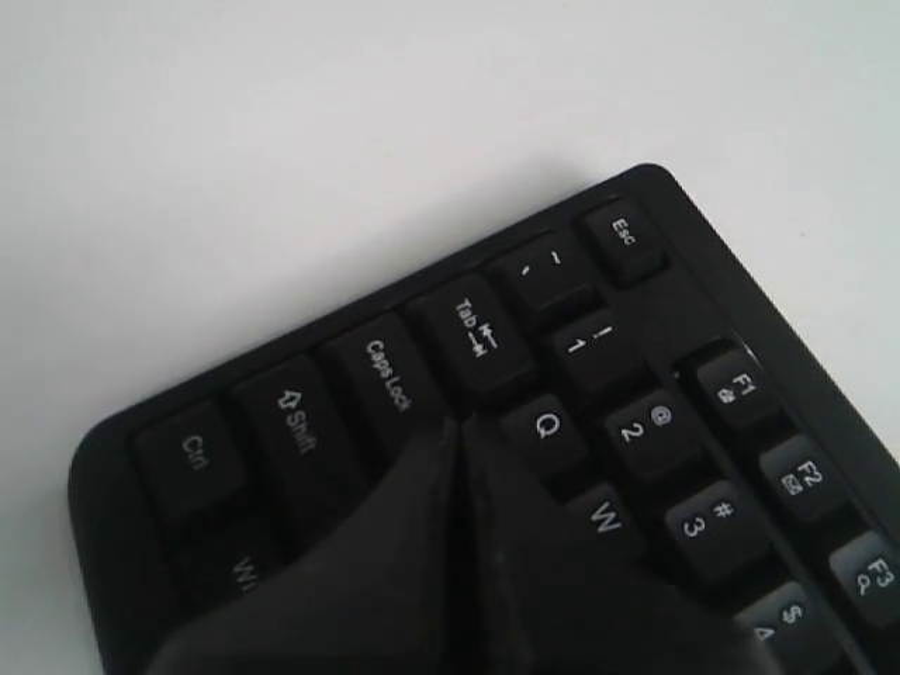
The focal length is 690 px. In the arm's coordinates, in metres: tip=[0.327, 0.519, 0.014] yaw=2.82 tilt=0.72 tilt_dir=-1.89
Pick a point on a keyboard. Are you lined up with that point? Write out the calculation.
Keyboard: at (601, 326)
Going straight down, the gripper lands at: (454, 514)
Offset right in the picture: about 0.028 m
Offset up in the picture: about 0.034 m
Picture right, in the arm's axes = (cos(yaw), sin(yaw)) = (cos(2.82), sin(2.82)) = (-0.949, 0.316)
Picture up, in the arm's axes = (-sin(yaw), cos(yaw)) = (-0.316, -0.949)
Move = offset right * picture right + offset up * picture up = 0.028 * (-0.949, 0.316) + 0.034 * (-0.316, -0.949) = (-0.037, -0.023) m
Target = tip + move = (0.327, 0.519) + (-0.037, -0.023) = (0.290, 0.496) m
Length of the move = sqrt((-0.037)^2 + (-0.023)^2) = 0.044 m
Lined up (within 0.02 m)? 0.044 >= 0.02, so no
